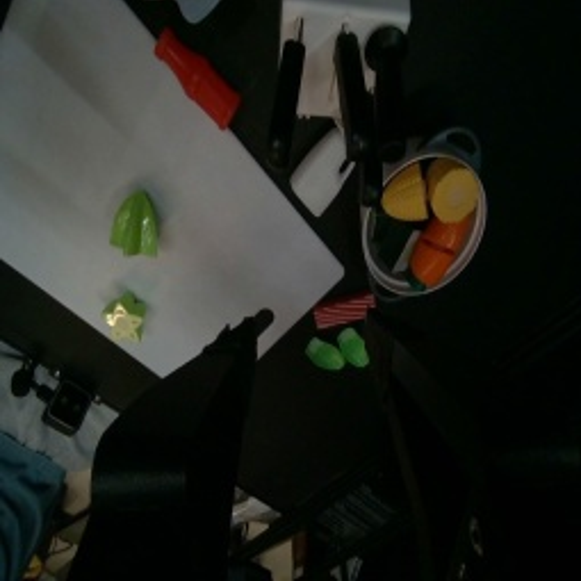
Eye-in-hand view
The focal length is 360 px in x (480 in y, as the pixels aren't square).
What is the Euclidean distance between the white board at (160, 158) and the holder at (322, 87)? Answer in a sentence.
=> The real-world distance between the white board at (160, 158) and the holder at (322, 87) is approximately 7.7 in.
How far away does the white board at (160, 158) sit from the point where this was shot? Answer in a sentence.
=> The camera sees the white board at (160, 158) at a depth of 13.8 in.
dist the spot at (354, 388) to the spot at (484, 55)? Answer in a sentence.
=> The segment joining the spot at (354, 388) and the spot at (484, 55) has a length of 13.6 in.
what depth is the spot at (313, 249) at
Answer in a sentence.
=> The spot at (313, 249) appears at a camera distance of 16.0 in.
